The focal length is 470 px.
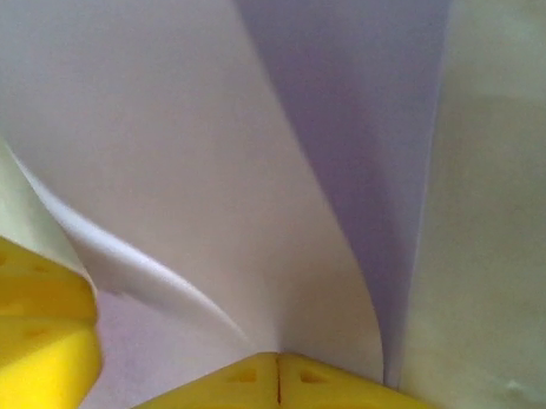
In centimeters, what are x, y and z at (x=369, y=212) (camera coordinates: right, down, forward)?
(1.5, 0.1, 7.0)

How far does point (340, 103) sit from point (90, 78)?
77 millimetres

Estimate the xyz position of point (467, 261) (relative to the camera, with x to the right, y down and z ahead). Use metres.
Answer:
(0.026, 0.007, 0.061)

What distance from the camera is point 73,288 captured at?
123 mm

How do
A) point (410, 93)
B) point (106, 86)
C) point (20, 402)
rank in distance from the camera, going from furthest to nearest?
point (106, 86), point (20, 402), point (410, 93)

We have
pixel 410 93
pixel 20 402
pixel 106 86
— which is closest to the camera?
pixel 410 93

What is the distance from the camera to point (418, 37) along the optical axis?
5.9cm

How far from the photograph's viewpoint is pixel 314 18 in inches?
2.69

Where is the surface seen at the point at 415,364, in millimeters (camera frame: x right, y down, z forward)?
(22, 25, 71)

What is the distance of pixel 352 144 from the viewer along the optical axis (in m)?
0.069

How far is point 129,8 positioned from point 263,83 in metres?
0.042

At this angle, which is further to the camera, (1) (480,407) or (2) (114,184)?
(2) (114,184)

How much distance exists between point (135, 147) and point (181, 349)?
51 millimetres

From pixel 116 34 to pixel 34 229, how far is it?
0.106 metres

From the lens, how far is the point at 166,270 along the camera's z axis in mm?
113

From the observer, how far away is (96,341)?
11.1 cm

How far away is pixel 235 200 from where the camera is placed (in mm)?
88

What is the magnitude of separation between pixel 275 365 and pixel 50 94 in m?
0.107

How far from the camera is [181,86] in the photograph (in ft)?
0.301

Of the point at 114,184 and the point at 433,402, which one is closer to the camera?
the point at 433,402

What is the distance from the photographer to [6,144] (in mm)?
179

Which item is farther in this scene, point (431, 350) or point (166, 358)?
point (166, 358)
